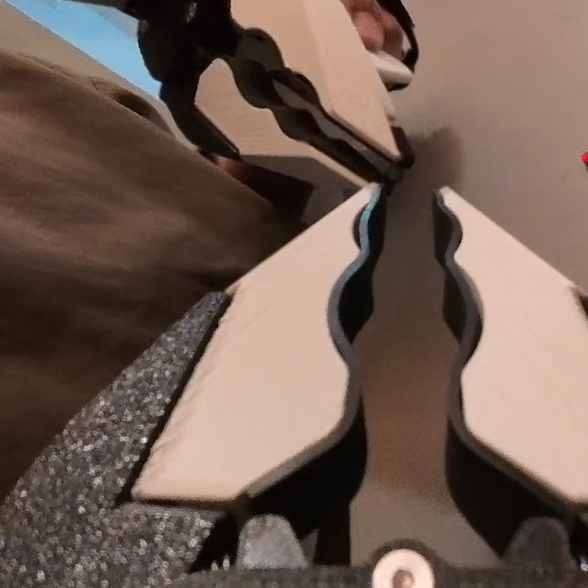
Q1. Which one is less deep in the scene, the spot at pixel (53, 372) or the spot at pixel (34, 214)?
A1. The spot at pixel (53, 372).

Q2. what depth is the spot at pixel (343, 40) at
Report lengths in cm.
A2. About 15.9 cm.

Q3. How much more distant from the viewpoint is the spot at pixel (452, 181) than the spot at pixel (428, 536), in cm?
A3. About 7.2 cm.

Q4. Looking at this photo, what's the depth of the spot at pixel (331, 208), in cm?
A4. About 39.6 cm.

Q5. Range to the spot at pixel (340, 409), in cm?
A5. About 7.6 cm.

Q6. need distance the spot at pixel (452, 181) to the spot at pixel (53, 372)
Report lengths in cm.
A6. About 19.0 cm.

